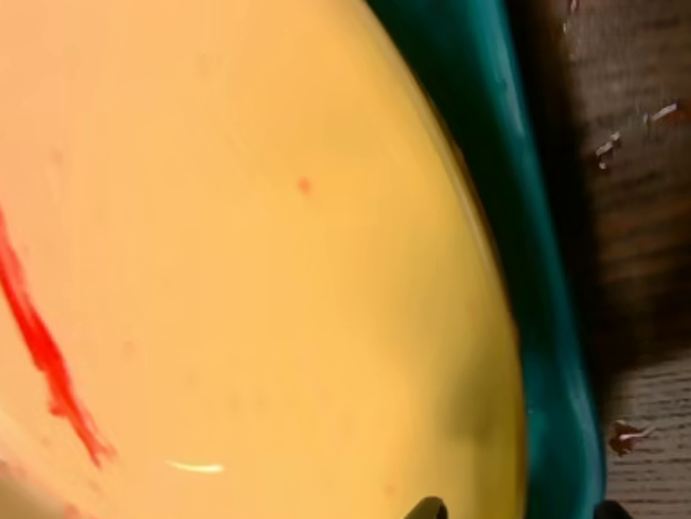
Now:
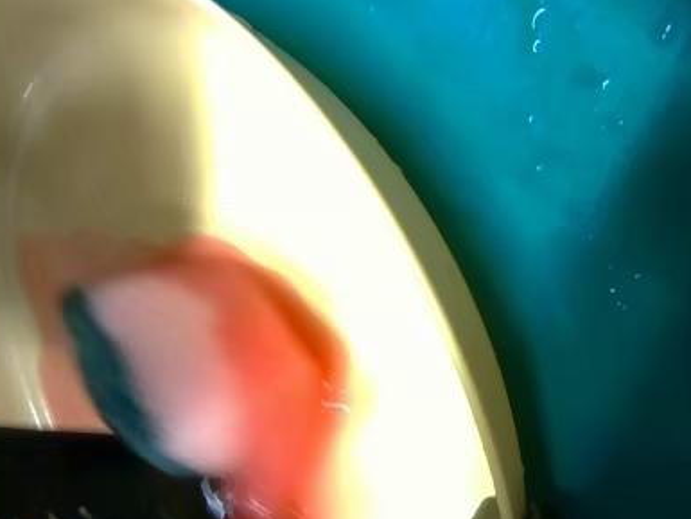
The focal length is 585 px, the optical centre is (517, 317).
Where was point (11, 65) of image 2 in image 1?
out of view
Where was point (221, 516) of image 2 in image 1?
out of view
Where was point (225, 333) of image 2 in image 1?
out of view
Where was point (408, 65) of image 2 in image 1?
out of view
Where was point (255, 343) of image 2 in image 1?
out of view
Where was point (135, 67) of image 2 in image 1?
out of view
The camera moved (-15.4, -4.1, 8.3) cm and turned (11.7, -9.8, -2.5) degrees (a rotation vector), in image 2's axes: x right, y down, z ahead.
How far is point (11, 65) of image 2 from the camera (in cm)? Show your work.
Match in image 1: out of view, so can't triangulate
Depth ≈ 12.9 cm
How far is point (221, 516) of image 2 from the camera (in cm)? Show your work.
Match in image 1: out of view, so can't triangulate
Depth ≈ 13.4 cm
